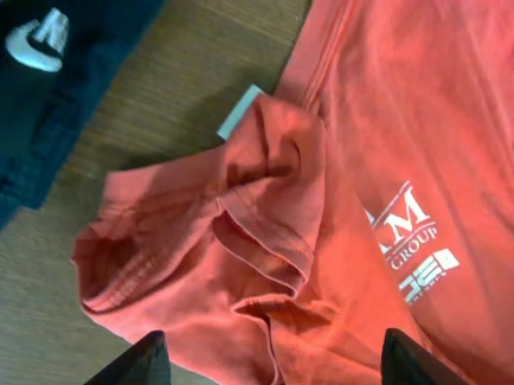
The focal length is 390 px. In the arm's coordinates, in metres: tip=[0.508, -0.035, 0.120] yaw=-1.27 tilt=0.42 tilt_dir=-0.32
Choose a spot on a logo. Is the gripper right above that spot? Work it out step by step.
Logo: at (49, 31)
Spot straight below the gripper: (221, 251)
Offset right in the image ≈ -0.069 m
Offset up in the image ≈ 0.097 m
Image right, in the arm's axes = (cos(yaw), sin(yaw)) = (cos(-1.27), sin(-1.27)) = (0.296, -0.955)
Image up, in the arm's axes = (-sin(yaw), cos(yaw)) = (0.955, 0.296)
Move = offset right × image right + offset up × image up = -0.069 × (0.296, -0.955) + 0.097 × (0.955, 0.296) = (0.072, 0.095) m
Target = tip + move = (0.508, -0.035) + (0.072, 0.095) = (0.580, 0.060) m
Length of the move = √(0.072² + 0.095²) = 0.119 m
Lined up (within 0.02 m)? 0.119 ≥ 0.02, so no
